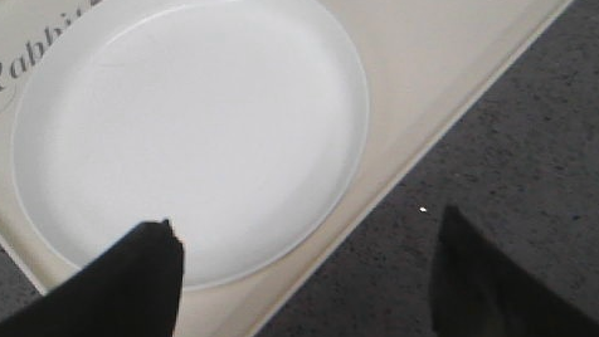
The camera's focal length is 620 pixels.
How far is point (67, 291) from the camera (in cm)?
8.7
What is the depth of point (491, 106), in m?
0.33
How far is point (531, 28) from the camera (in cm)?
34.0
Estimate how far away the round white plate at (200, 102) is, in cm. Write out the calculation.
Physical size: about 18.1 cm
Edges: (24, 91), (358, 157)
Size in pixels = sqrt((358 - 24)^2 + (157 - 91)^2) = 340 px
Distance from the camera = focal length * physical size / size in pixels = 620 * 18.1 / 340 = 33.0 cm
